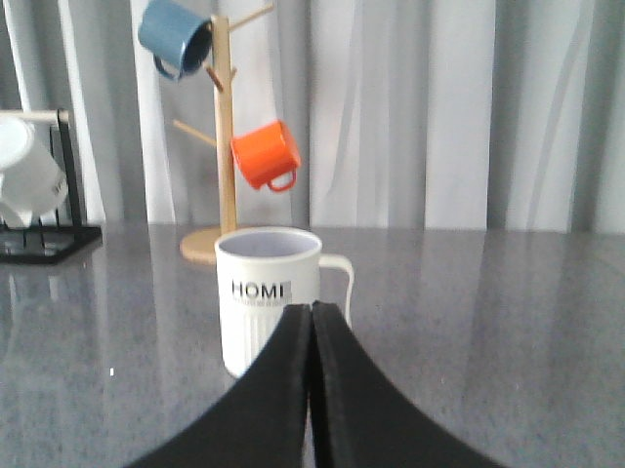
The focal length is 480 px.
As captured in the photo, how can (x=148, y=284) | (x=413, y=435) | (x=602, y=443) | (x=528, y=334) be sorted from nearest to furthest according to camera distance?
(x=413, y=435), (x=602, y=443), (x=528, y=334), (x=148, y=284)

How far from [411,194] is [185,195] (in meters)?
0.37

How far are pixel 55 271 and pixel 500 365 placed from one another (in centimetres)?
49.6

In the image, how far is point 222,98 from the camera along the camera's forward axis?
61.2cm

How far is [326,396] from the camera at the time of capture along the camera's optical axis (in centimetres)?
7.6

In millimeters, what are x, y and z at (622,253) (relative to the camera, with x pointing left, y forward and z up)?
(-423, 655, -41)

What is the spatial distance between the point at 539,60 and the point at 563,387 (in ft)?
1.62

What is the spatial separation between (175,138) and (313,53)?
0.25 metres

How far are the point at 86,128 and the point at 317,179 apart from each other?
37.0 centimetres

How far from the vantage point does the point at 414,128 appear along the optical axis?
75.1 centimetres

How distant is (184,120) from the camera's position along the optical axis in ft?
2.53

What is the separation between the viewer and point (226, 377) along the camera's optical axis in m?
0.37

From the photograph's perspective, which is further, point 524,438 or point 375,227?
point 375,227

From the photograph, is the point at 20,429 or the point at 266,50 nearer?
the point at 20,429

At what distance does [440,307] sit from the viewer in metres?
0.49

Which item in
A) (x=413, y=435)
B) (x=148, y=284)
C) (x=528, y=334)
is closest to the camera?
(x=413, y=435)

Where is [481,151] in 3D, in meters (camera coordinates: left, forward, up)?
(-0.256, 0.718, 0.106)

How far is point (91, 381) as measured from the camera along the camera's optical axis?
1.204 feet

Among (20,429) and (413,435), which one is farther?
(20,429)

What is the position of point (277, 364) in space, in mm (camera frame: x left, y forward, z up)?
(5, 84, -25)

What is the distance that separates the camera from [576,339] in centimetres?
42.7

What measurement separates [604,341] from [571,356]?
4.7cm

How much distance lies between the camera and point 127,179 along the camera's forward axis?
0.81 m
